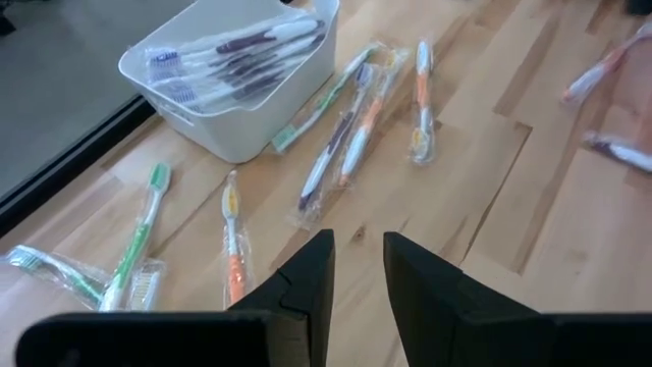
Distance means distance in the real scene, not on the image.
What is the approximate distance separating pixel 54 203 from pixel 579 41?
60.7 cm

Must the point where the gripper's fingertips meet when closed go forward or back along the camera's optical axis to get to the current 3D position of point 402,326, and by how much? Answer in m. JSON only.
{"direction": "back", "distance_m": 0.022}

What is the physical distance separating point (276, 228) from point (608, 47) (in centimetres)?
43.4

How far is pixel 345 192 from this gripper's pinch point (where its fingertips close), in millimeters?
201

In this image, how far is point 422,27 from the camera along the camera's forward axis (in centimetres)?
42.3

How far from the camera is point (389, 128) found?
344mm

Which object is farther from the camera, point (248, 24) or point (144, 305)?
point (248, 24)

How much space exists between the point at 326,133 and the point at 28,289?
30.0 centimetres

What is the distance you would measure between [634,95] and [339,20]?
346mm

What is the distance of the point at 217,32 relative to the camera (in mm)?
374

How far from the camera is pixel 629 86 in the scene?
1.154 feet

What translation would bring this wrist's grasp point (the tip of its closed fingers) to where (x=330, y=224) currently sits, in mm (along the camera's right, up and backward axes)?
(-9, -15, -185)

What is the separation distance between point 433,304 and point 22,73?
2.459 m

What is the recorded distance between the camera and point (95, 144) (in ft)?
1.119

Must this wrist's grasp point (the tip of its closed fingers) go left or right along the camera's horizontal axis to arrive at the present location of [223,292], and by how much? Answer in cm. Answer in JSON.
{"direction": "left", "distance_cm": 9.6}

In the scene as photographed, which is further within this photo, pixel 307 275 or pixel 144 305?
pixel 144 305

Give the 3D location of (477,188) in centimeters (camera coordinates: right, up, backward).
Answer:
(13.7, -0.1, -30.3)

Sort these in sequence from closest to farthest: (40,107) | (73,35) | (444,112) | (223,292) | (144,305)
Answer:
(144,305), (223,292), (444,112), (40,107), (73,35)

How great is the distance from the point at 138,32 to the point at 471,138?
215.2 centimetres

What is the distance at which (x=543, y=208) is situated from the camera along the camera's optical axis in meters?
0.290

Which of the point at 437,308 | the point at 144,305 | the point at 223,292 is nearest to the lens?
the point at 437,308

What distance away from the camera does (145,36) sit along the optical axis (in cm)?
185.7

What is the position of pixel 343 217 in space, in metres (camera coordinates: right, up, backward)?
(0.013, -0.028, -0.297)

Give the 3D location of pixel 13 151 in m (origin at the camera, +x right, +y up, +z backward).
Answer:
(-1.436, 0.161, -1.488)

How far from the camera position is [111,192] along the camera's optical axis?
32.6 centimetres

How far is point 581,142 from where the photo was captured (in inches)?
12.63
